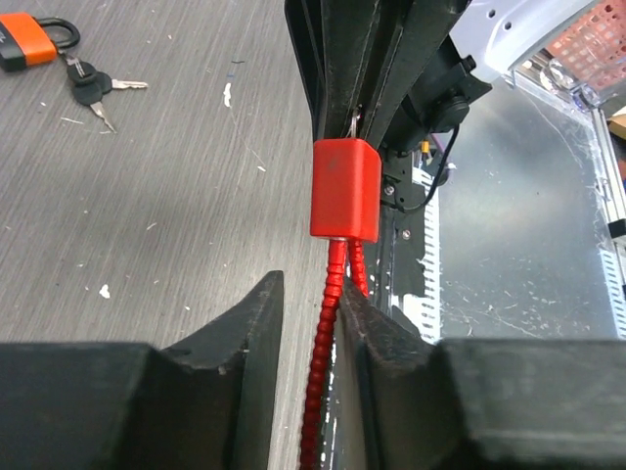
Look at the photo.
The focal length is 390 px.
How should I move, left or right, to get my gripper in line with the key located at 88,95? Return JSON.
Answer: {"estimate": "left"}
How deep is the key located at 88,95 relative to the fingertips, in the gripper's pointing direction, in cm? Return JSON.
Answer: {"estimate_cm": 22.7}
